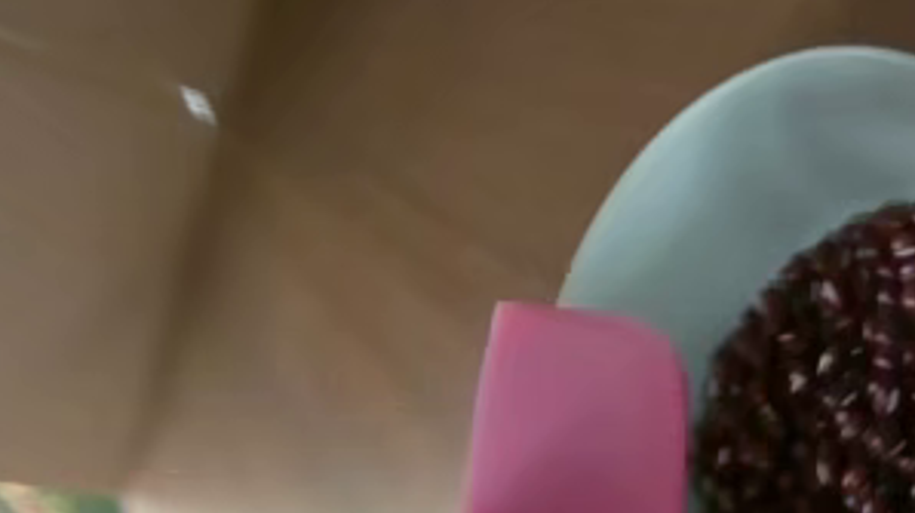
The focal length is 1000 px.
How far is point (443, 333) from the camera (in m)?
0.456
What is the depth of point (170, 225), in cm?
93.5
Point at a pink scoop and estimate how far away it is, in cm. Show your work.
Location: (572, 508)
Edge pixels: (469, 471), (685, 502)
Size in pixels = √((685 − 469)² + (502 − 471)²) = 218 px
Actual size ≈ 2.5 cm
Depth = focal length × actual size / size in pixels = 1000 × 2.5 / 218 = 11.5 cm
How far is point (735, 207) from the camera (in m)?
0.210
